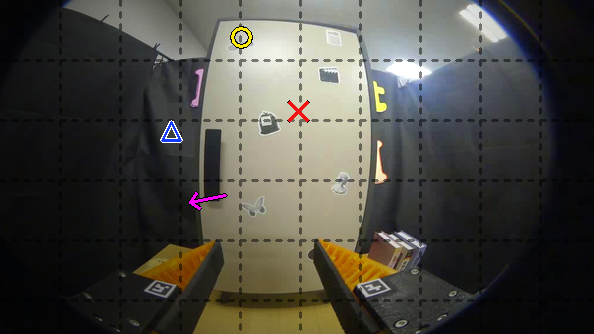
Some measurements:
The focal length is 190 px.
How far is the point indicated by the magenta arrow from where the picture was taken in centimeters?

around 100.1 cm

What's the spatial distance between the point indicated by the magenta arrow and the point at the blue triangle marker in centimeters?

around 52.1 cm

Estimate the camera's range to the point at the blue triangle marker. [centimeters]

around 100.0 cm

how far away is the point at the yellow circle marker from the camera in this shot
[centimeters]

around 33.7 cm

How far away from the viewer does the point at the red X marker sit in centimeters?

around 36.8 cm

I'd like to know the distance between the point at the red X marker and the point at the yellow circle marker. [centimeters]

around 25.4 cm

